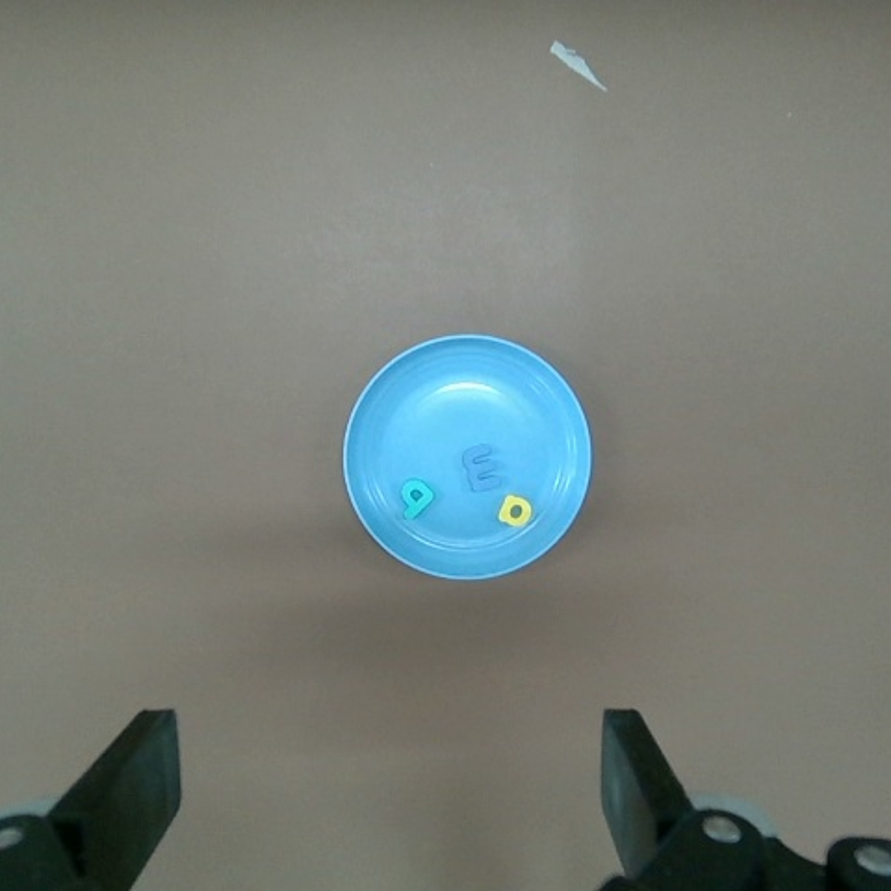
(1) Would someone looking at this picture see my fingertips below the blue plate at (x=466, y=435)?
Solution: yes
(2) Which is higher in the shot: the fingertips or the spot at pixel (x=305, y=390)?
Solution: the spot at pixel (x=305, y=390)
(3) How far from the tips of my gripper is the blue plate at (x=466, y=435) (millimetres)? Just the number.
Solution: 433
